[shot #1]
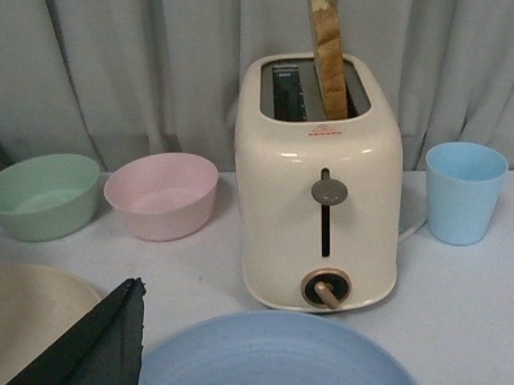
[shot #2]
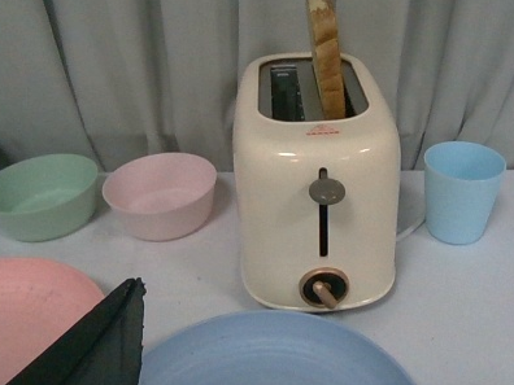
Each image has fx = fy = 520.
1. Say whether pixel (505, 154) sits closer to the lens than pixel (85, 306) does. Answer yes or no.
no
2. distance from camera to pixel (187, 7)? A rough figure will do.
507 mm
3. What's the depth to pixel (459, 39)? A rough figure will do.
502 mm
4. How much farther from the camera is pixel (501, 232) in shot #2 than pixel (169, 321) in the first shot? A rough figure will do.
69 mm
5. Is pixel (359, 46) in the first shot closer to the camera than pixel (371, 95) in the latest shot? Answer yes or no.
no
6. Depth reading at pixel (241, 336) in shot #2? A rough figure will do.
408 mm
